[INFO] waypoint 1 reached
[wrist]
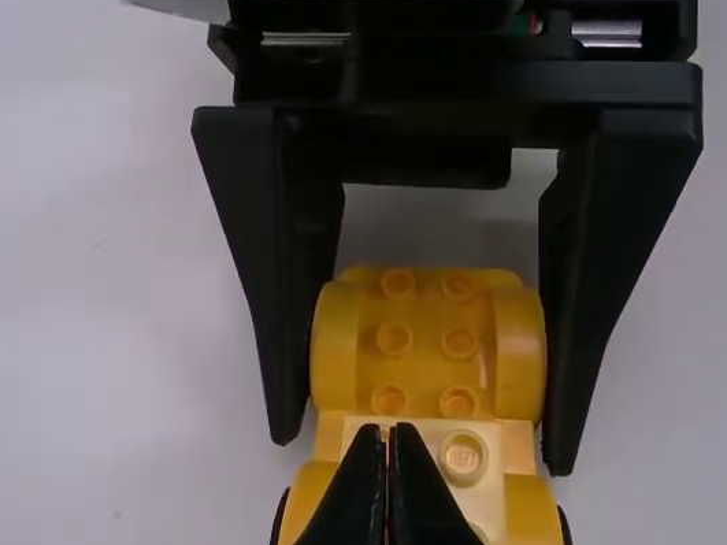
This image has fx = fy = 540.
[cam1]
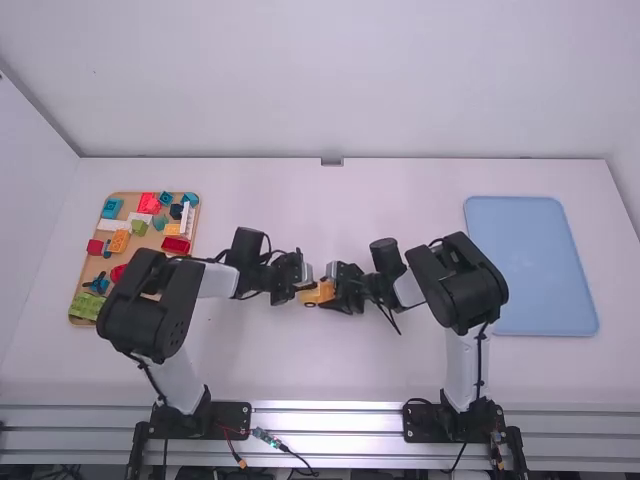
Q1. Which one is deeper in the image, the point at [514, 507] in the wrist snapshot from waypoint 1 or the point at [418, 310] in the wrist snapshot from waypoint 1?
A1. the point at [418, 310] in the wrist snapshot from waypoint 1

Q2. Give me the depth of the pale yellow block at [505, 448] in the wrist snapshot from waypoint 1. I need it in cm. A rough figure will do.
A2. 11 cm

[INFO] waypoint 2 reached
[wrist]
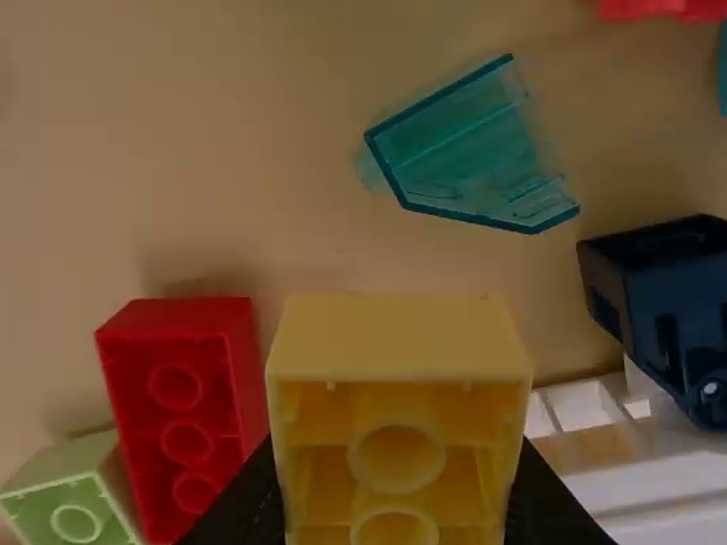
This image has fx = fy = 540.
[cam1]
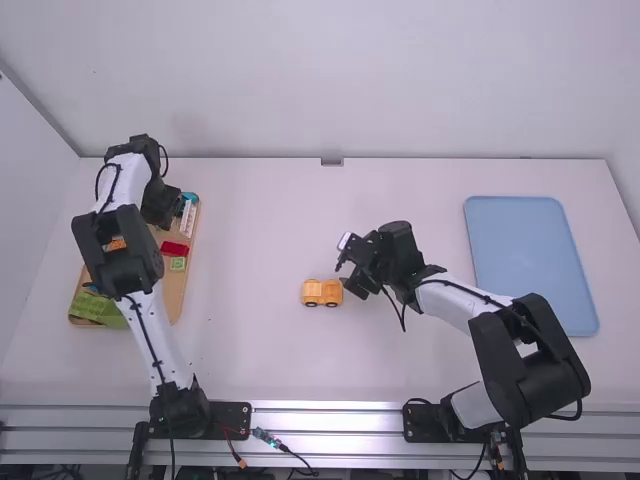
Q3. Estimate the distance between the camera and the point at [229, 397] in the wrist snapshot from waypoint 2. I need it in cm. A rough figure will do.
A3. 13 cm

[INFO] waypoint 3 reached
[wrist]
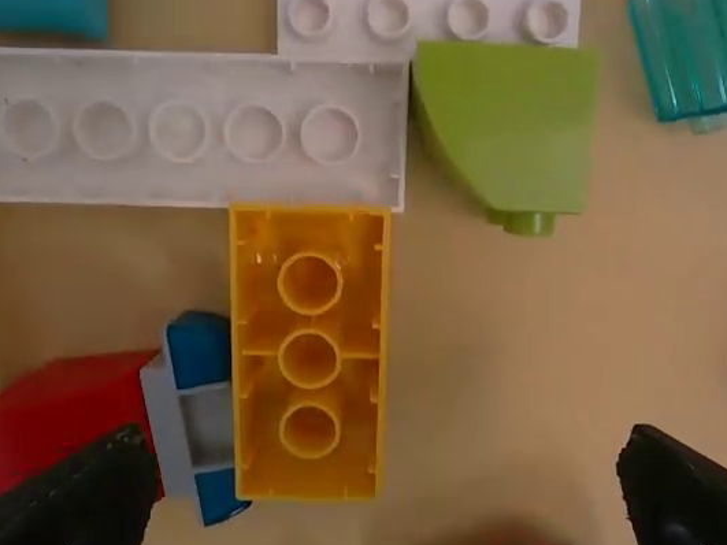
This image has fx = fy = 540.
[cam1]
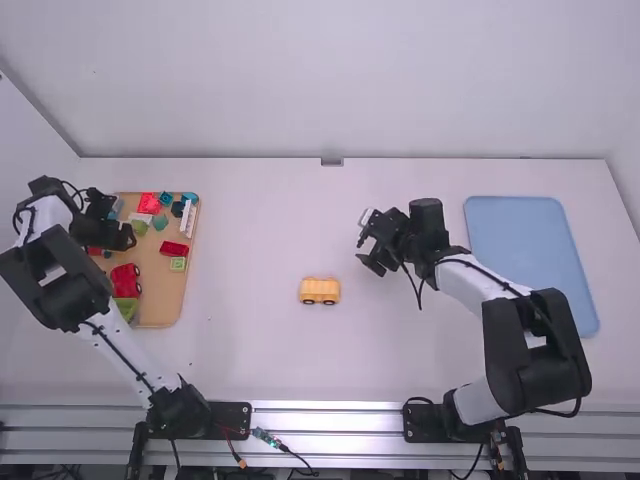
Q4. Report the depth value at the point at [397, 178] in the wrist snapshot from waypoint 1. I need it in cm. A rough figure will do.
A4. 15 cm

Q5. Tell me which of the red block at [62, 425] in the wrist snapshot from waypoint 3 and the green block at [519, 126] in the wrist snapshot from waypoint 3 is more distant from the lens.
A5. the red block

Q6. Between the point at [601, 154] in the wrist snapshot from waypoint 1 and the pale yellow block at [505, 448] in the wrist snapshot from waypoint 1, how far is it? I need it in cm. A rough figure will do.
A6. 6 cm

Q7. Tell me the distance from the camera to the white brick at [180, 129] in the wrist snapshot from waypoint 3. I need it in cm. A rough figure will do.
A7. 12 cm

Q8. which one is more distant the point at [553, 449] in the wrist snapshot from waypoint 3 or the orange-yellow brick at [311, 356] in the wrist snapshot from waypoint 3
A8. the point at [553, 449] in the wrist snapshot from waypoint 3

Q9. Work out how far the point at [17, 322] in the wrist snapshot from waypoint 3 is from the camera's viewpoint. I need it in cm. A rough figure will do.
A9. 14 cm

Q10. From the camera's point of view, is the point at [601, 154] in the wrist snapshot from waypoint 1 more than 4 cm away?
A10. yes

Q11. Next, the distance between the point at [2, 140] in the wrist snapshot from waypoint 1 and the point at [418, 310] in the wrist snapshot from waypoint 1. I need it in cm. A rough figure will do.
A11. 19 cm

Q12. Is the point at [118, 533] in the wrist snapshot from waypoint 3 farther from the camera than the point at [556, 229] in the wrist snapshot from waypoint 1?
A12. no

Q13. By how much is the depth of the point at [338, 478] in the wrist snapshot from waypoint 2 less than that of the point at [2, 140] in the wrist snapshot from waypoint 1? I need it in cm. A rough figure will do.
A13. 14 cm

